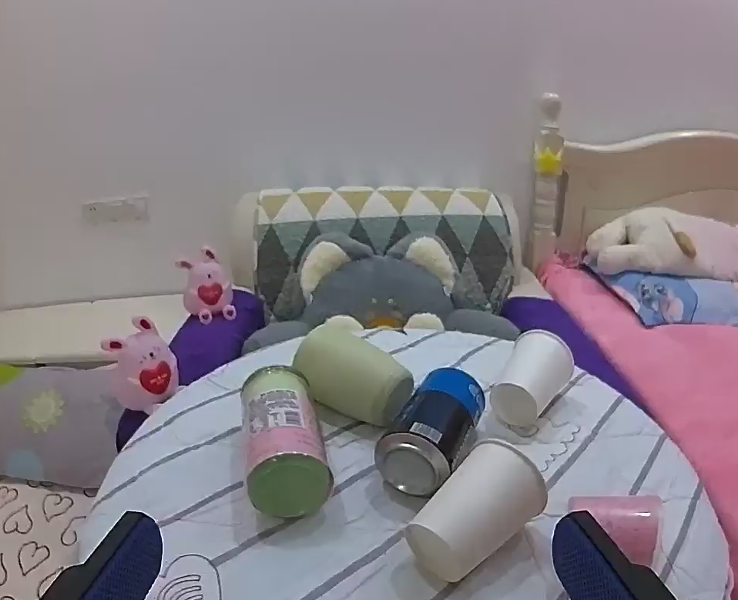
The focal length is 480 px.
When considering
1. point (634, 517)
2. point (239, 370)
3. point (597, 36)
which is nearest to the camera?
point (634, 517)

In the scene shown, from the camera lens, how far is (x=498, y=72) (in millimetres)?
1161

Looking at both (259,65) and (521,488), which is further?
(259,65)

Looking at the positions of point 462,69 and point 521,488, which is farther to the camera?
point 462,69

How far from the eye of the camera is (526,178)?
1.27m

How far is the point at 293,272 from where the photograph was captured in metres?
1.12

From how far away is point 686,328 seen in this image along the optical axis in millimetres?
957

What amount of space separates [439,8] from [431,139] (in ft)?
1.24

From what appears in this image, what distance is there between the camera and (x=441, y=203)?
120.2cm

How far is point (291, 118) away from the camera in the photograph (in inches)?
47.76

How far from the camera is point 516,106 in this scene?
1.20 meters

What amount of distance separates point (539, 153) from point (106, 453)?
128.8cm

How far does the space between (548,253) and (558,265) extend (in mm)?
48

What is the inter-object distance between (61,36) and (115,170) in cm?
50.2

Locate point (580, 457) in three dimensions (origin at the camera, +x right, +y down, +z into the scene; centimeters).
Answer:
(19.2, 13.4, 37.9)

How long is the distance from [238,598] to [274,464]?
94mm

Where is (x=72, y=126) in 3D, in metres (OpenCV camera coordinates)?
(-0.884, -0.571, 1.180)

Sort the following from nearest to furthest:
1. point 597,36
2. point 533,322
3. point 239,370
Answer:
point 239,370 < point 533,322 < point 597,36

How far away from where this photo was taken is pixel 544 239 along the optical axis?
129.9 cm

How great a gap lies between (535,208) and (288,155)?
69.6 centimetres

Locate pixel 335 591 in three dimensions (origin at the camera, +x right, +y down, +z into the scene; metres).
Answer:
(-0.021, 0.183, 0.260)

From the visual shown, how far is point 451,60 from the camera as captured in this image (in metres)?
1.15
